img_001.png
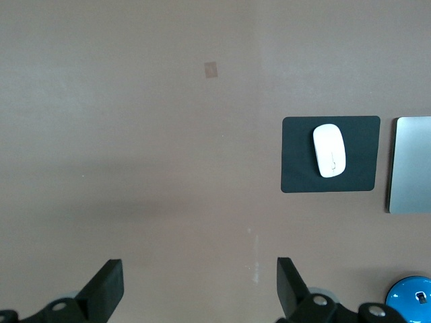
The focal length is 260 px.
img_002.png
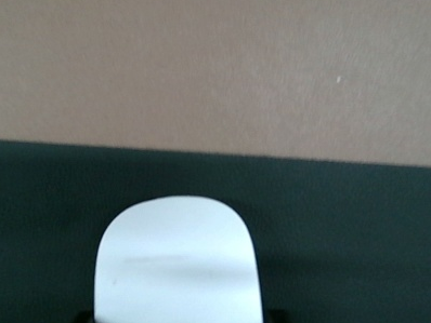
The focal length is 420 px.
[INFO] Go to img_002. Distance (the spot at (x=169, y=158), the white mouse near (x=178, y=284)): 0.05 m.
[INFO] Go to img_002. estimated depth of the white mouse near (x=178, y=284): 0.14 m.
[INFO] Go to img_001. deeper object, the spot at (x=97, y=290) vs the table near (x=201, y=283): The table near (x=201, y=283).
